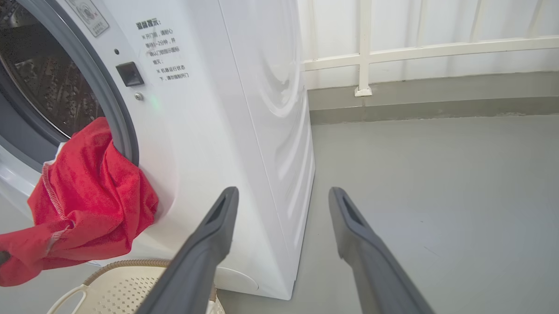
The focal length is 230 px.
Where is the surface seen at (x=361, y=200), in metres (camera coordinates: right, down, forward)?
(0.224, 0.120, 0.619)

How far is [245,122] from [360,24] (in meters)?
0.761

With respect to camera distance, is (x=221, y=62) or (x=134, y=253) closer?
(x=221, y=62)

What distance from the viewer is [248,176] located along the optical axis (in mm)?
247

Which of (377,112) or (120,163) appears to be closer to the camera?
(120,163)

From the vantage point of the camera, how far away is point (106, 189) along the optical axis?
11.33 inches

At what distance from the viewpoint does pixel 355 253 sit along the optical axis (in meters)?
0.075

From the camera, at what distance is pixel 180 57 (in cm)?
17.3

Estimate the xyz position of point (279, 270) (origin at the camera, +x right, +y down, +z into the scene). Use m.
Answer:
(0.001, 0.179, 0.354)

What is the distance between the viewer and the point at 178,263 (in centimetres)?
6.5

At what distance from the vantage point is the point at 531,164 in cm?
60.8

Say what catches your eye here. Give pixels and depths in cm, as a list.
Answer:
- perforated steel drum (40, 83): 39.4 cm

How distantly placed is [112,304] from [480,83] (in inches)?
52.94

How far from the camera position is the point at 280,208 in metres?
0.359

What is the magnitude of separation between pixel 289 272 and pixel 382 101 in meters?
0.743

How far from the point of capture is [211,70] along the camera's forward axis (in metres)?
0.181

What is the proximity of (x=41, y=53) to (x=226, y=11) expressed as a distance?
1.487 ft

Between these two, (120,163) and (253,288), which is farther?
(253,288)
